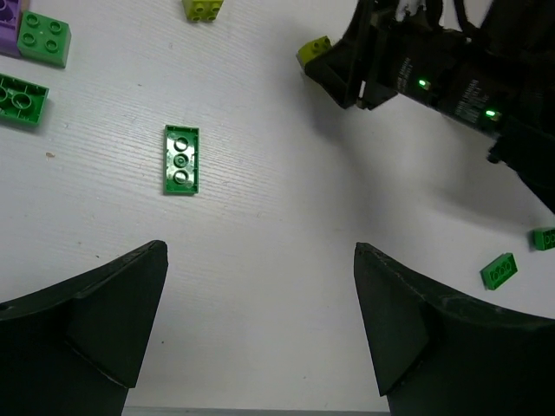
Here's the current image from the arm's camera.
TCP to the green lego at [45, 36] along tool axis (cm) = 20.2
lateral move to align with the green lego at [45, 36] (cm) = left: 18.1
